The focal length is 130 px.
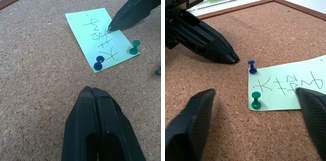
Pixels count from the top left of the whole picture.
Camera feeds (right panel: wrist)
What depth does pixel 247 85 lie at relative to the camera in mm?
123

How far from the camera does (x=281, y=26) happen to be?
20.5cm

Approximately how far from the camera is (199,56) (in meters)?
0.16

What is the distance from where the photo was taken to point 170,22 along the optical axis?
12.5 centimetres

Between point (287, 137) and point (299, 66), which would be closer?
point (287, 137)

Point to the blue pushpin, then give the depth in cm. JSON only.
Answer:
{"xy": [253, 66], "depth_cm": 12.9}

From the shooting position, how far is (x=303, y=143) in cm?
8.6

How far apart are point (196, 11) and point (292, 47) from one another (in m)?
0.24

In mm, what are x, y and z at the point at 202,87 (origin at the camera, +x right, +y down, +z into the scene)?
(-41, 7, 124)

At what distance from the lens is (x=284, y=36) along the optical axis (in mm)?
183

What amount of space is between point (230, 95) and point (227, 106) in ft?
0.04

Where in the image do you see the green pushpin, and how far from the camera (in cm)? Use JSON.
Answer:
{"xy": [255, 99], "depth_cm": 10.1}

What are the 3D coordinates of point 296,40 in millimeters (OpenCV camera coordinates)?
(68, -52, 174)

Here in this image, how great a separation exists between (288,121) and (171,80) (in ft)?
0.38

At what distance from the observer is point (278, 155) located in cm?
8.2

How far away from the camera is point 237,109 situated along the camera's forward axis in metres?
0.11

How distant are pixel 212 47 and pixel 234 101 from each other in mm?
60

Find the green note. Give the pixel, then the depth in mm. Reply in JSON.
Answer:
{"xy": [298, 85], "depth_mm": 120}

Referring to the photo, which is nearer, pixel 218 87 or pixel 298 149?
pixel 298 149
